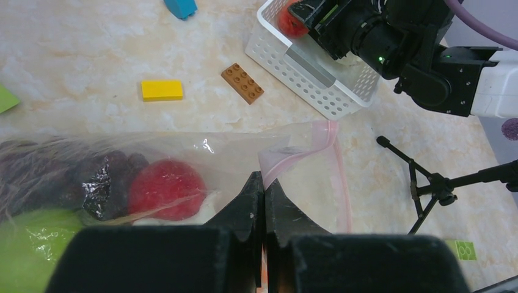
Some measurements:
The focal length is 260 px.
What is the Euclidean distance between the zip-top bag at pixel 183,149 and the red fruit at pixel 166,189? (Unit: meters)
About 0.072 m
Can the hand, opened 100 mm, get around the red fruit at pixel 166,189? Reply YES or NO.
YES
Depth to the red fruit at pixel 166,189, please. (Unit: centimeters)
About 27.1 cm
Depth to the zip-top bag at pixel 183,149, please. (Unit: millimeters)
About 331 mm
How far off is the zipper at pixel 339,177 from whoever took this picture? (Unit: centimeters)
About 41.9 cm
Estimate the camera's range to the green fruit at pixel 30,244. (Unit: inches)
About 9.0 in
